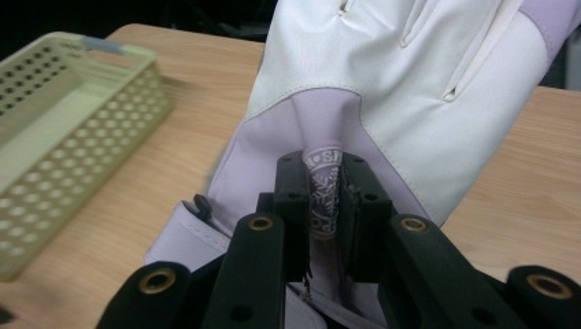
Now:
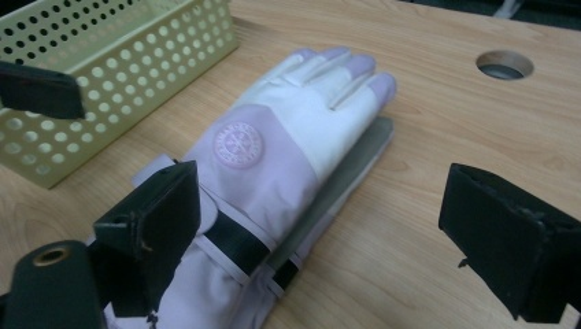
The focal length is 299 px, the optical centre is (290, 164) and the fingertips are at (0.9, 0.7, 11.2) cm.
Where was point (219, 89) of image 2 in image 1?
[164, 154]
